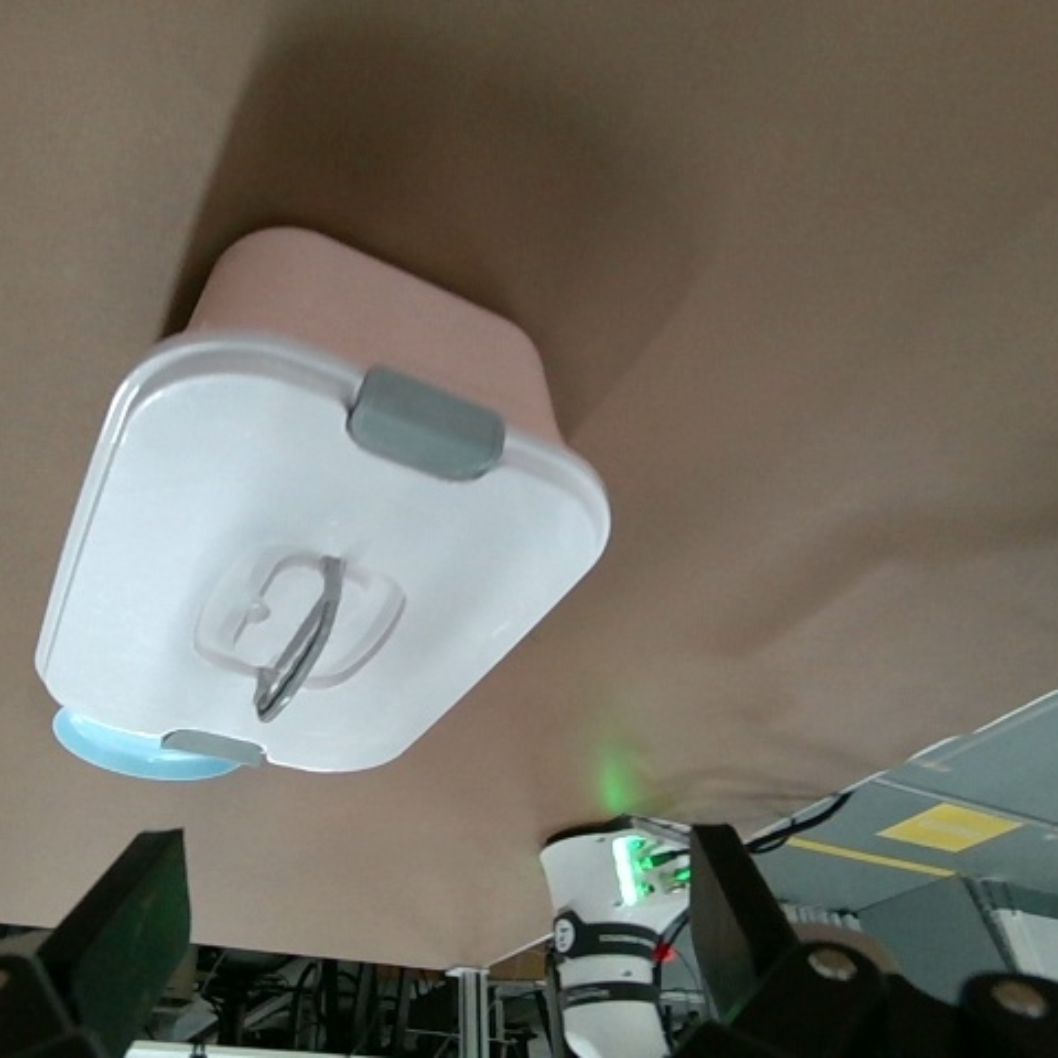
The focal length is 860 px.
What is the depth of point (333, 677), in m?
0.502
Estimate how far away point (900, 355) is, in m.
0.527
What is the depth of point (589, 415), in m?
0.557
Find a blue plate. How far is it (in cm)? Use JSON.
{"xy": [120, 750], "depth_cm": 85.4}
